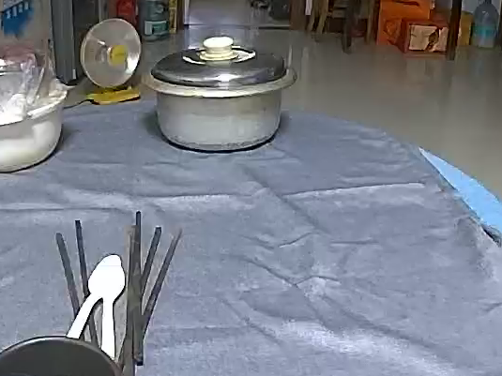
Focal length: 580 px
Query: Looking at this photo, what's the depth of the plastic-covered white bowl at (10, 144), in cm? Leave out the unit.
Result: 68.6
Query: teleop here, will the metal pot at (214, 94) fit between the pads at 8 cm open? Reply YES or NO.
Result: NO
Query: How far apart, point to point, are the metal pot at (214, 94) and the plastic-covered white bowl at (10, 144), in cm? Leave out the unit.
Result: 27.6
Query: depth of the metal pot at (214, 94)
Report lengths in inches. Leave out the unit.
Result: 28.6
